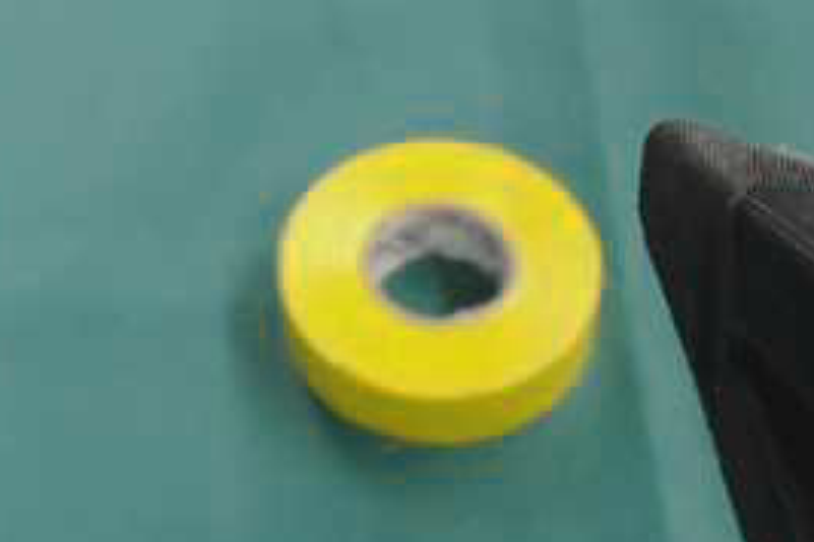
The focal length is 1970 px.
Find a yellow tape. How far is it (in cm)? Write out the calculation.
Location: (467, 376)
Endpoints: (282, 292), (599, 292)
Size in the image = 599 - 282 = 317 px
Actual size ~ 7.2 cm
Depth = focal length * actual size / size in the image = 1970 * 7.2 / 317 = 44.7 cm
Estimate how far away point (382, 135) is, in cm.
50.4
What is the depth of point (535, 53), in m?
0.522
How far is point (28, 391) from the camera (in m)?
0.454
